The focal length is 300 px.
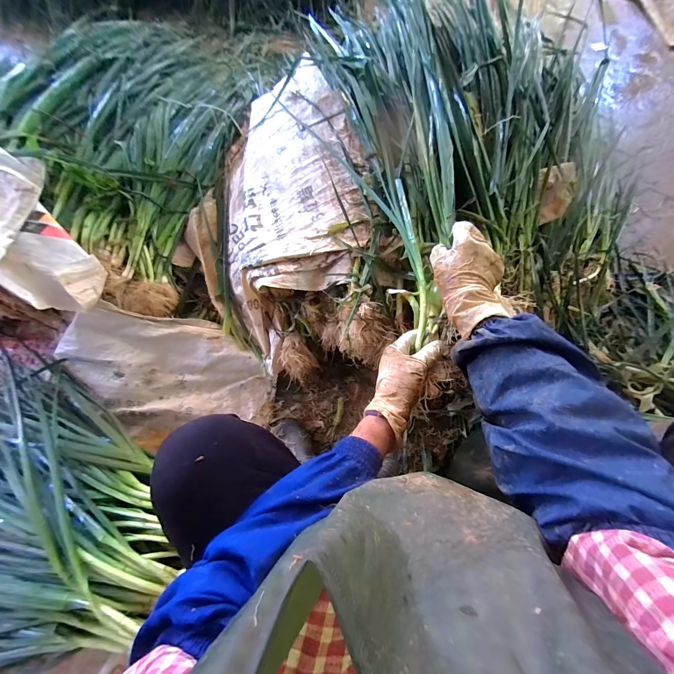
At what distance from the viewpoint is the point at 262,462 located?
12.47 inches

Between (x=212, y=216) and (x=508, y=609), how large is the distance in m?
0.84

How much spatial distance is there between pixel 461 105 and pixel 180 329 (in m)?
0.70

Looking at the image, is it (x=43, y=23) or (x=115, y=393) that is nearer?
(x=115, y=393)

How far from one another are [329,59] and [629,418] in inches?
29.50

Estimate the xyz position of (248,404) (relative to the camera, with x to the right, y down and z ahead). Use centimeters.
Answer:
(-20.6, 15.9, 71.4)

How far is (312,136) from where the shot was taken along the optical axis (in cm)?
62.7

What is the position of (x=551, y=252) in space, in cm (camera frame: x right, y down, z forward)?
(40.2, -15.7, 57.0)

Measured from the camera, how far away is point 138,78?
0.79 metres

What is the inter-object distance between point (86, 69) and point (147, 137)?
249 millimetres

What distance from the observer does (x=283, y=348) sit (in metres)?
0.61

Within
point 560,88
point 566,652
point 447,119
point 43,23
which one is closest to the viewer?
point 566,652

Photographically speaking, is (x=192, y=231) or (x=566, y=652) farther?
(x=192, y=231)

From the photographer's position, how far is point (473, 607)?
16.0 cm

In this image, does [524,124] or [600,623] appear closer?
[600,623]

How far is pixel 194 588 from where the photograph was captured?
223 mm

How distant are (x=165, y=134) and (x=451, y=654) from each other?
100.6 cm

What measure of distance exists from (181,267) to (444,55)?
0.68 metres

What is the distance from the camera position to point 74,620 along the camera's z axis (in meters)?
0.49

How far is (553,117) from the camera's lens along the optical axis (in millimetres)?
598

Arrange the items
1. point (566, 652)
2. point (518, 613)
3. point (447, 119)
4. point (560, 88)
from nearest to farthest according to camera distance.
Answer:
point (566, 652) → point (518, 613) → point (447, 119) → point (560, 88)

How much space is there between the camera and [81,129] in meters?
0.71

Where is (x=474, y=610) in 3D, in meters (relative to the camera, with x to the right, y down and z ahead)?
(0.071, 0.142, 0.159)
